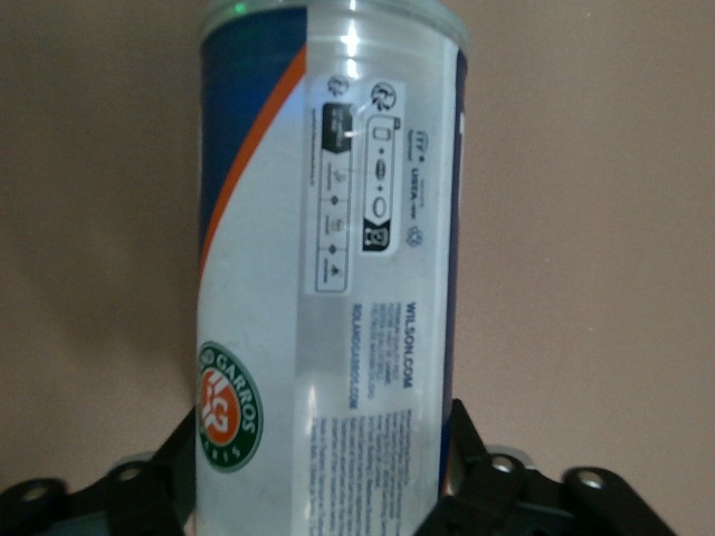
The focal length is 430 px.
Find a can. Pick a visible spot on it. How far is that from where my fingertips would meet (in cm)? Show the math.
Where the fingertips would meet: at (331, 427), depth ≈ 16.4 cm
Can: at (333, 97), depth ≈ 9.7 cm
Ahead = object depth − fingertip depth = 9.7 − 16.4 = -6.7 cm
Right of the fingertips ≈ 0.5 cm
Down from the fingertips ≈ -9.9 cm
Total distance = √(ahead² + right² + down²) = √((-6.7)² + 0.5² + (-9.9)²) = 12.0 cm
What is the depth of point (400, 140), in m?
0.103
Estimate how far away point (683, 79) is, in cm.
20.6
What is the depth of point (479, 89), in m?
0.190
